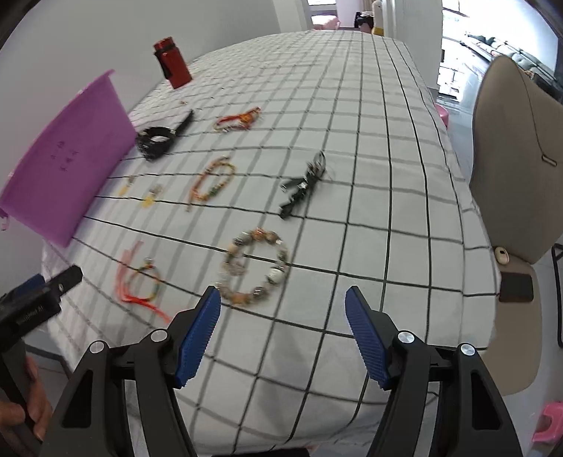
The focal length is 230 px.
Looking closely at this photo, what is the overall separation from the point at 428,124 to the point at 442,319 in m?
0.266

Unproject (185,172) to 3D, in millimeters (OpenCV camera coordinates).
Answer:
(-132, -79, 288)

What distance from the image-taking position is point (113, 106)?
31.2 centimetres

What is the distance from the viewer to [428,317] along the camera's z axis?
0.136 m

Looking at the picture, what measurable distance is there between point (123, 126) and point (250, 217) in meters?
0.390

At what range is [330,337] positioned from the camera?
148 mm

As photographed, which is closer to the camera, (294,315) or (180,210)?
(294,315)

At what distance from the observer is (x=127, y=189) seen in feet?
1.014

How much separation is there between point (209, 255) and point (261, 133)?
18.5 centimetres

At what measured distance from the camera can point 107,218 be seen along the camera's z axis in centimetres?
28.6

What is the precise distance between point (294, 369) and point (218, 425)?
81 millimetres

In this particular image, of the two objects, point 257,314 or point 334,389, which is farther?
point 257,314

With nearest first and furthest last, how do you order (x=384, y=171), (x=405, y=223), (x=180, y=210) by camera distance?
1. (x=405, y=223)
2. (x=384, y=171)
3. (x=180, y=210)

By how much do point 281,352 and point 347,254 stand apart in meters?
0.094

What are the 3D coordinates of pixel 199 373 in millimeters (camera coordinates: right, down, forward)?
(-68, 118, 149)

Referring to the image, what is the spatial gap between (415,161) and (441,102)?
2.352m

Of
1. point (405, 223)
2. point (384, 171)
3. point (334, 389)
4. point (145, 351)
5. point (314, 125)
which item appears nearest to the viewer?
point (145, 351)

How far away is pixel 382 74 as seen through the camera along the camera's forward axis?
35.7 centimetres

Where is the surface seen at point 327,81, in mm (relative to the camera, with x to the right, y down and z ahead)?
(86, -281, 362)

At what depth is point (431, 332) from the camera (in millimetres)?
129

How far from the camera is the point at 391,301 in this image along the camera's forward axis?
151mm

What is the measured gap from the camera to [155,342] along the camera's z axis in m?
0.065

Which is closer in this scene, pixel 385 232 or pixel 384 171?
pixel 385 232
